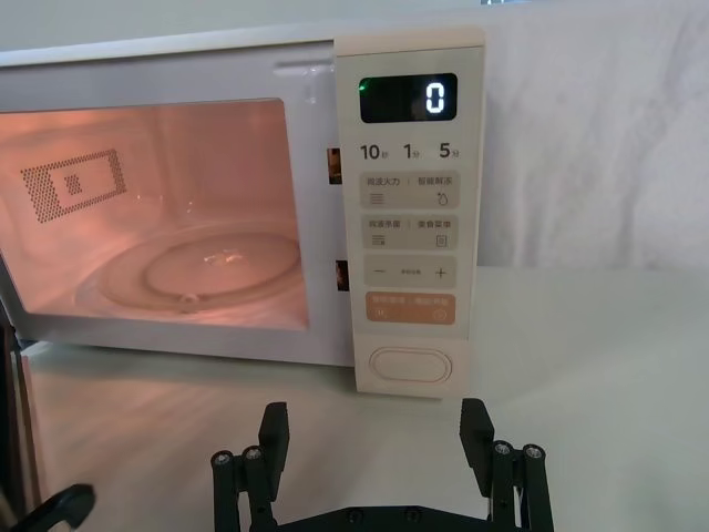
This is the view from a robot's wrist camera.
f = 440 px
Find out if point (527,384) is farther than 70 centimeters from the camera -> no
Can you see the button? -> yes
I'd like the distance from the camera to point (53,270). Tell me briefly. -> From the lens, point (53,270) is about 40.5 centimeters away.
